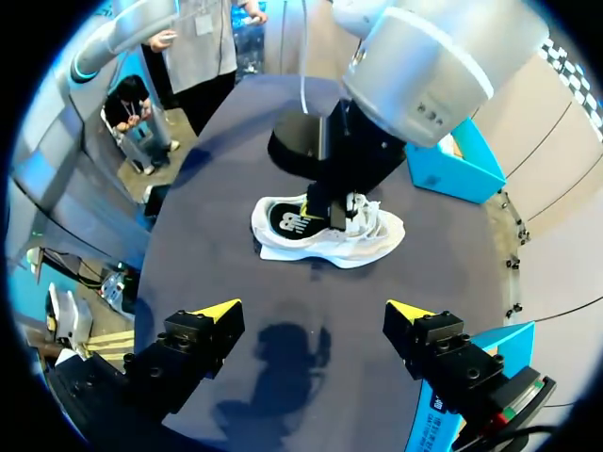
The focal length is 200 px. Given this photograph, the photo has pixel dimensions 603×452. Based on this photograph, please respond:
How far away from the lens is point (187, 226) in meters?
0.377

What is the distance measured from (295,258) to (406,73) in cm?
33.7

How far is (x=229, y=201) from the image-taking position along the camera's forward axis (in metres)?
0.411

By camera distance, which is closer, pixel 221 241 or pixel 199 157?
pixel 221 241

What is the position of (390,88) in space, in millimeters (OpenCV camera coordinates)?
(45, -86, 91)

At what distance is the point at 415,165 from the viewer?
47.0cm

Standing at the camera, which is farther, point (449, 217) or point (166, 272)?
point (449, 217)

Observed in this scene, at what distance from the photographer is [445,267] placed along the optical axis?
396 mm

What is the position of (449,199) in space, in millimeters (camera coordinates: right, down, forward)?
(397, -96, 484)

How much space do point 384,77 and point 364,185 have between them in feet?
0.366

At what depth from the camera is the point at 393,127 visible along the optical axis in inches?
4.33

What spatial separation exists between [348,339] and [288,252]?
0.196 m

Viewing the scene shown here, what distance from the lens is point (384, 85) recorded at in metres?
0.091

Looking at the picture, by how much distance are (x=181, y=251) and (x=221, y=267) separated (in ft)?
0.353

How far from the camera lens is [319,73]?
1516mm

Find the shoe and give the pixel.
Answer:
(325, 231)

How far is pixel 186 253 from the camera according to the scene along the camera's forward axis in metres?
0.353

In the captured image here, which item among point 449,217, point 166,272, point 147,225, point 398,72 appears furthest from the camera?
point 147,225
